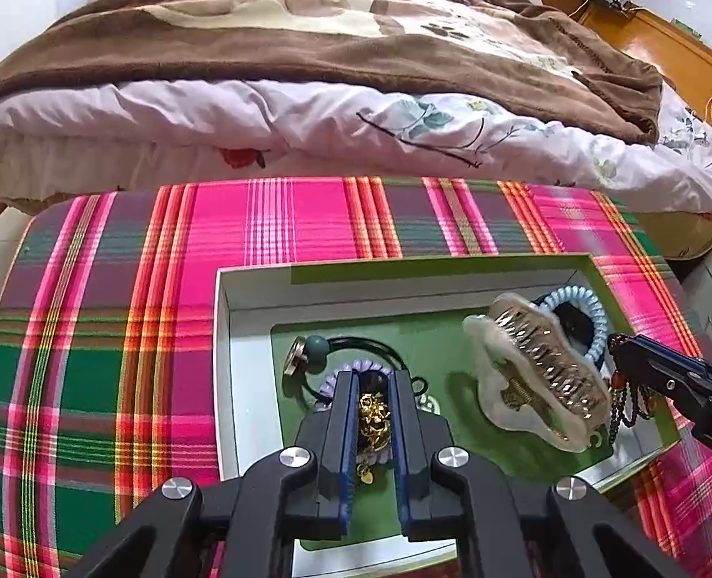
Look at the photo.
Question: What's the camera depth reading for pixel (160, 507)?
Answer: about 62 millimeters

Question: How distant is pixel (511, 35) from pixel (160, 507)?
Answer: about 1479 millimeters

Question: Can you tell how far pixel (345, 469) is from the camera?
Answer: about 79 millimeters

Question: closer to camera: pixel (334, 237) or pixel (62, 429)?
Answer: pixel (62, 429)

Question: So how far away from us is pixel (130, 47) in this picture?
Answer: about 464 millimeters

Question: which one closer to camera, pixel (397, 41) or pixel (511, 35)?
Answer: pixel (397, 41)

